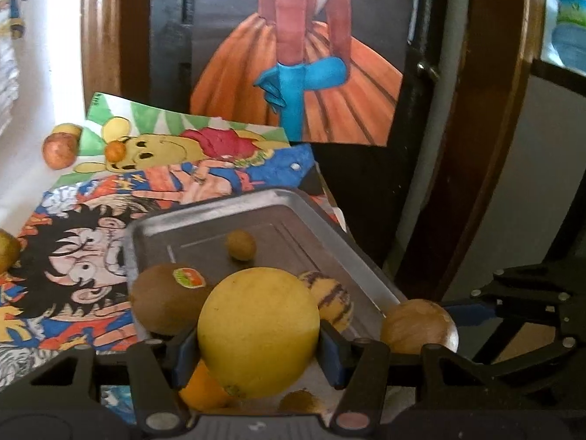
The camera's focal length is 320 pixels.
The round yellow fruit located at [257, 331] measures 50 millimeters across.
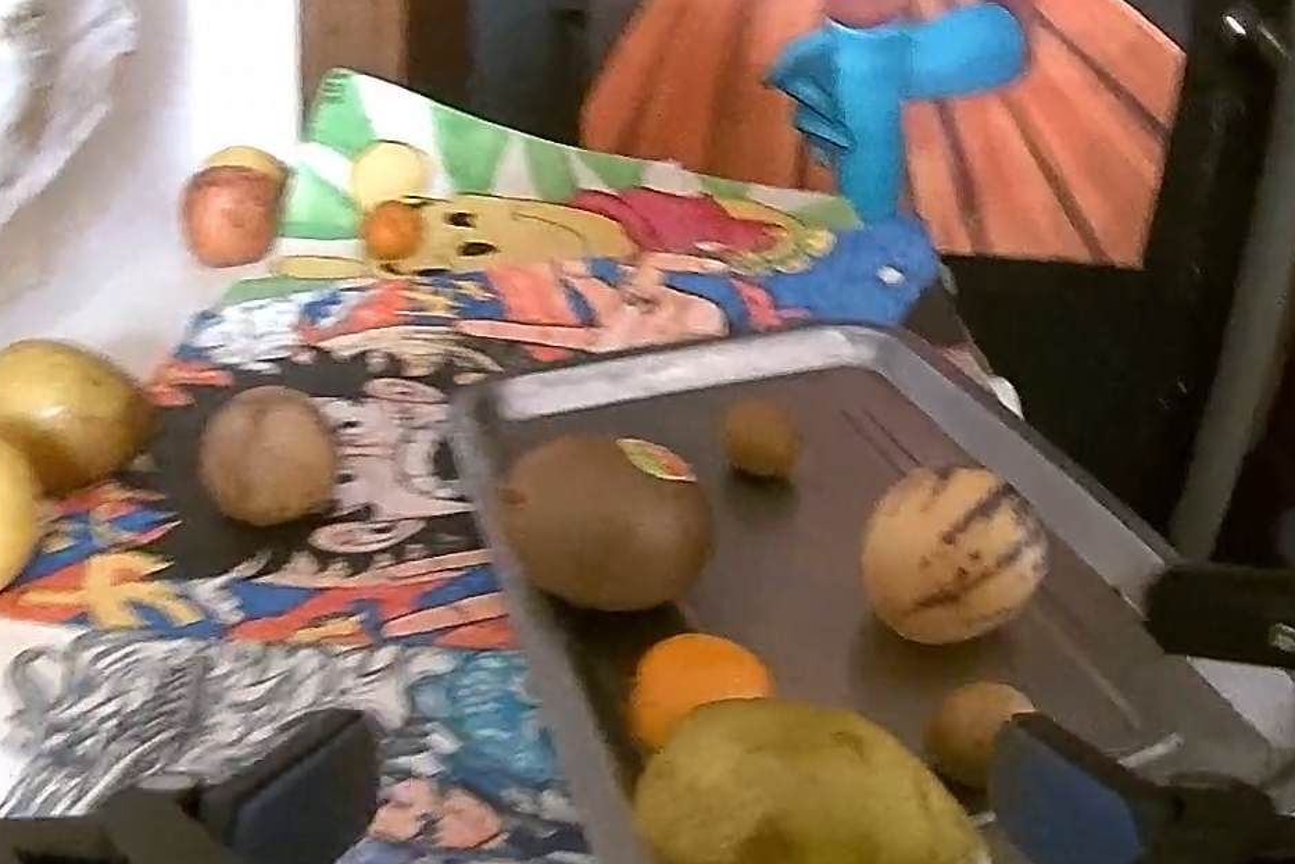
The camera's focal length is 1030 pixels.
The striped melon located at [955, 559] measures 54 millimeters across.
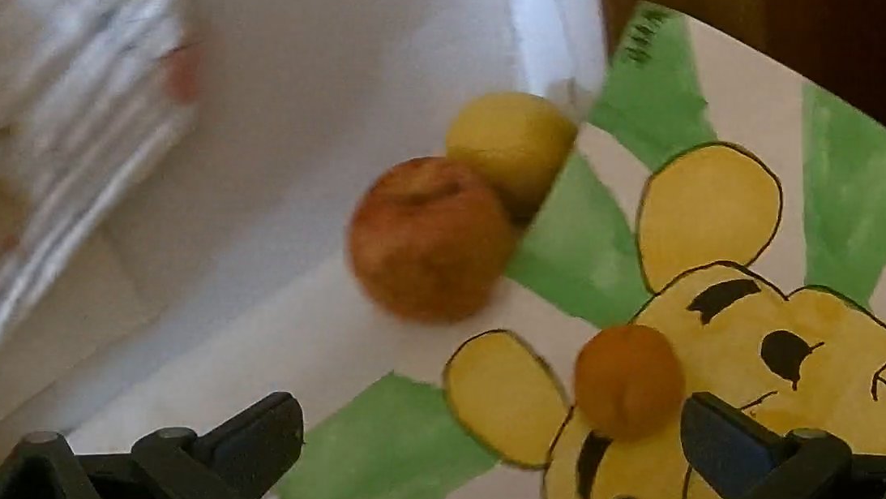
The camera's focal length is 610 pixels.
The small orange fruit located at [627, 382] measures 38 millimeters across.
